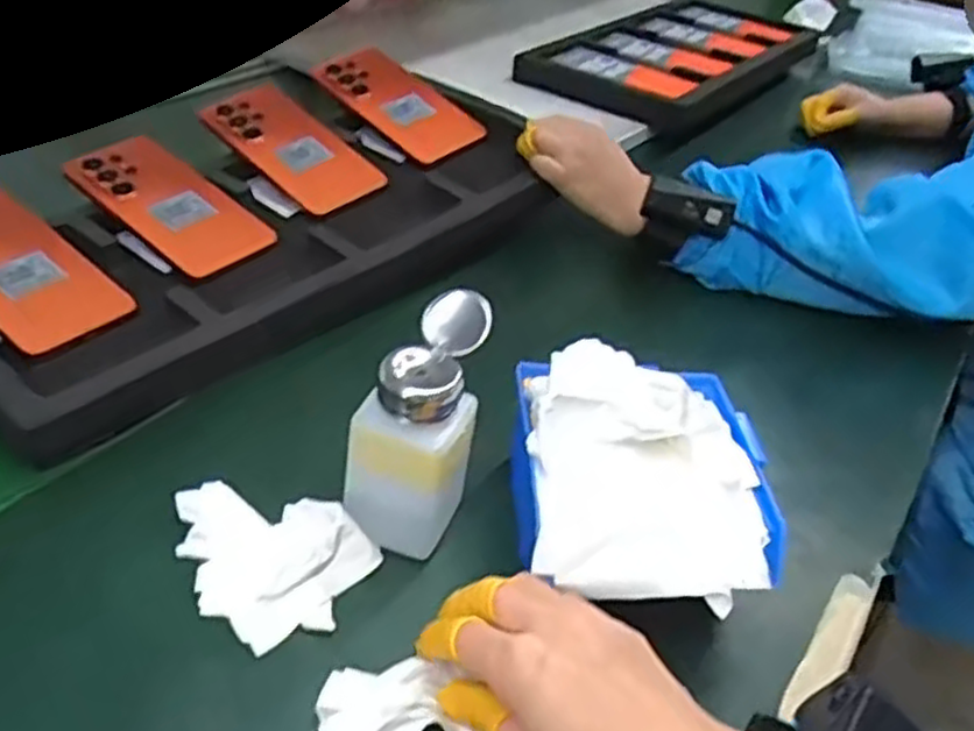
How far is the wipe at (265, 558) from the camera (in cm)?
41.5
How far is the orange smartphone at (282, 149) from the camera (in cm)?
69.5
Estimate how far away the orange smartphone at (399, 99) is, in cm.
75.0
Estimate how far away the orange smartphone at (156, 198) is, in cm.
62.9
